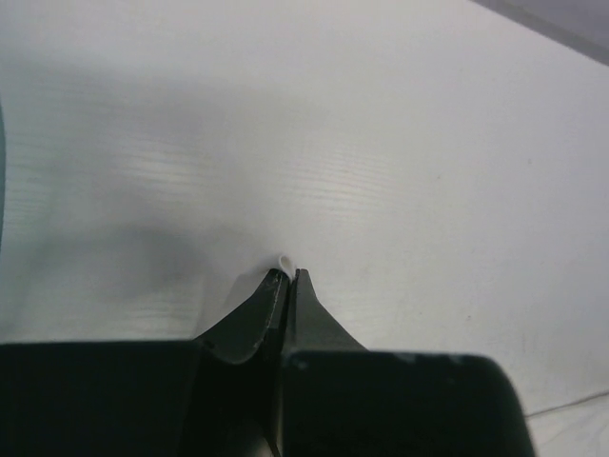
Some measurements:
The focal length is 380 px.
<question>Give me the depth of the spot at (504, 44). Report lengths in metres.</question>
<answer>0.261 metres.</answer>
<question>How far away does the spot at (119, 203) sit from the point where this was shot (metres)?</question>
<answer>0.161 metres.</answer>
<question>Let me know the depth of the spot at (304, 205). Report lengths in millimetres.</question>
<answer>205 millimetres.</answer>
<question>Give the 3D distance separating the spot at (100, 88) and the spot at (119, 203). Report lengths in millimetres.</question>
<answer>47 millimetres.</answer>
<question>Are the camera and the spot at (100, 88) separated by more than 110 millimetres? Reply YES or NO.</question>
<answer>YES.</answer>
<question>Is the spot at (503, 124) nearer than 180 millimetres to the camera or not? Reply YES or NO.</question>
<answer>NO.</answer>
